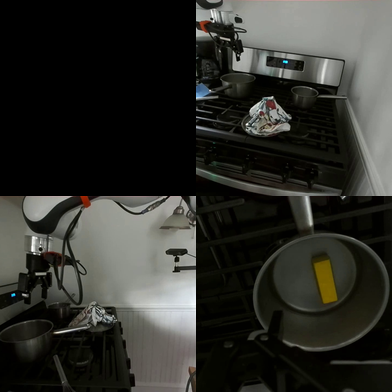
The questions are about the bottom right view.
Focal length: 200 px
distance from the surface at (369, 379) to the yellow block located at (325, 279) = 0.258 metres
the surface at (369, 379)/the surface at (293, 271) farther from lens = the surface at (293, 271)
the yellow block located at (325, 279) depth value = 0.334 metres
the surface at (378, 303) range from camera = 0.300 metres
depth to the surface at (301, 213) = 0.227 metres
